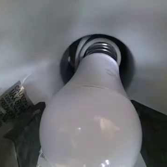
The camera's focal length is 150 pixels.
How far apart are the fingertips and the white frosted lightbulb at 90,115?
The white frosted lightbulb at 90,115 is 1.4 inches away.

